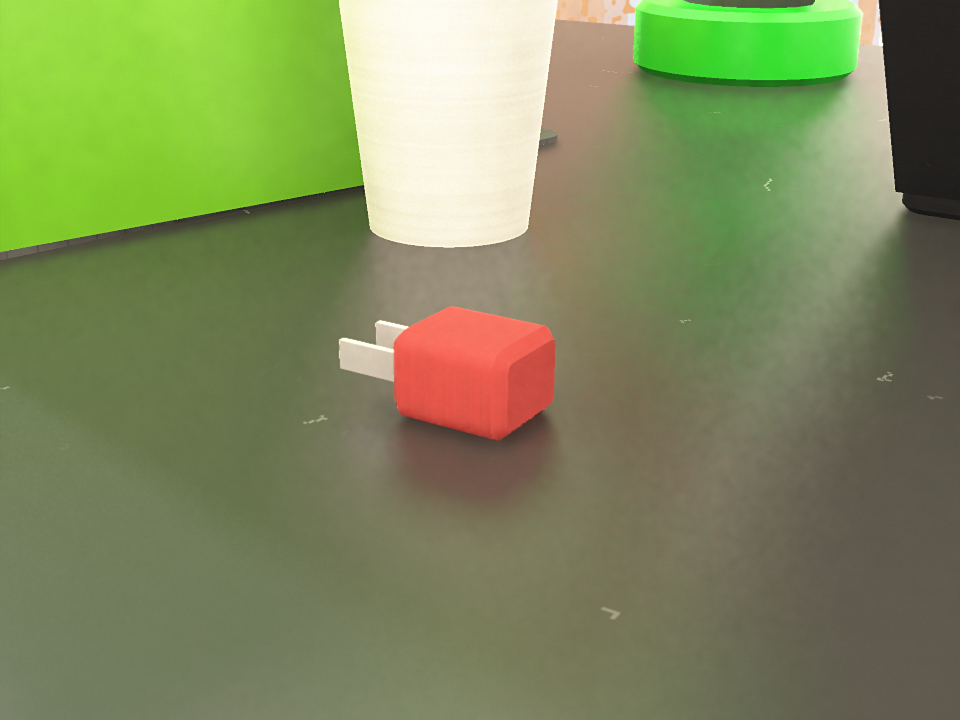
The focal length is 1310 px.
Q1. Which object, the plug at (462,369) or the spot at pixel (688,227), has more distance to the camera?
A1. That would be the spot at pixel (688,227).

Q2. How far into the scene is the spot at pixel (82,84), counting from the camera in meters?
A2. Looks like 0.363m.

Q3. Measure the straight-line distance from the spot at pixel (410,355) to the plug at (462,369). In meters, please.
A3. ~0.012m

Q4. How far is the spot at pixel (162,300) from where the picture was taken in meters?
A4. 0.330m.

Q5. Could you estimate how far the spot at pixel (439,630) is from the camera in meters?
A5. I'd estimate 0.191m.

Q6. the spot at pixel (410,355) or the spot at pixel (652,241) nearer to camera
A6. The spot at pixel (410,355).

Q7. Compute the depth of the spot at pixel (386,337) in camera coordinates. In meters, please.
A7. Looks like 0.279m.

Q8. distance from the spot at pixel (386,337) to the spot at pixel (162,300) in meters?
A8. My estimate is 0.080m.

